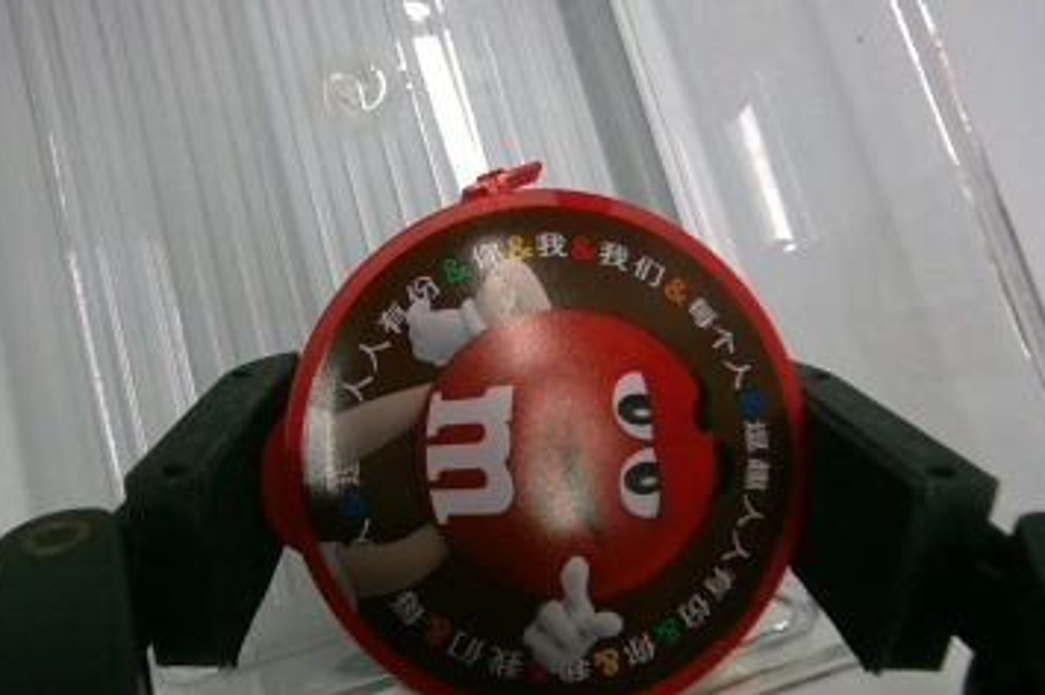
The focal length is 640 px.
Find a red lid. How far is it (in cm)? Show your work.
Position in the image: (540, 513)
Opposite edges: (289, 444), (802, 444)
Size in the image = 802 - 289 = 513 px
Actual size ~ 5.6 cm
Distance = focal length * actual size / size in the image = 640 * 5.6 / 513 = 7.0 cm
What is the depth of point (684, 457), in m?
0.07
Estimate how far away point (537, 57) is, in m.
0.17
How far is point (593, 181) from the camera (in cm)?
16.4
